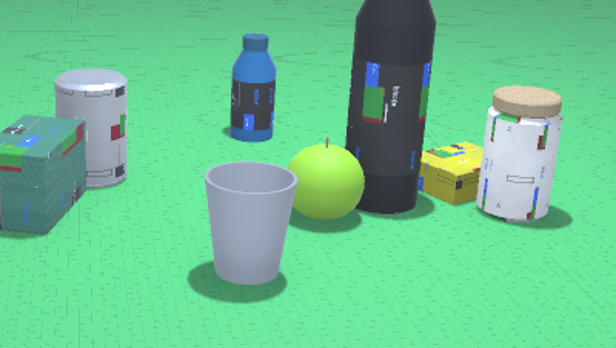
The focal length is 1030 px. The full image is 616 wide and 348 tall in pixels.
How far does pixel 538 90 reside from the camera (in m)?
1.029

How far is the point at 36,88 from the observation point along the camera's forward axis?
1369 mm

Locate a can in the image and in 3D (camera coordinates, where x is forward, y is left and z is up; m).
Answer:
(100,119), at (1.013, 0.207, 0.055)

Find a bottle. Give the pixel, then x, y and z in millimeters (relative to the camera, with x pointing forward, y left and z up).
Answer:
(393,70), at (976, -79, 97)

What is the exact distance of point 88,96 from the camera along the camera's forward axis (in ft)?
3.284

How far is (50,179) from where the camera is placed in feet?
3.011

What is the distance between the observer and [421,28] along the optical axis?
969 mm

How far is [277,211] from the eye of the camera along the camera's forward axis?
0.836 m

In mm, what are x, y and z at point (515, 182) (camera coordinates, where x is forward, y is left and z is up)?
(1008, -196, -8)

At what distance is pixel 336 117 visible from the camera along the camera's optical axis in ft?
4.331

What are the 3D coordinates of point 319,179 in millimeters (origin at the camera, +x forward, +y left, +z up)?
(962, -10, -5)

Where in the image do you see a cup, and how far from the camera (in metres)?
(248, 219), 0.829 metres

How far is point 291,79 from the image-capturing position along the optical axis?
4.870 ft
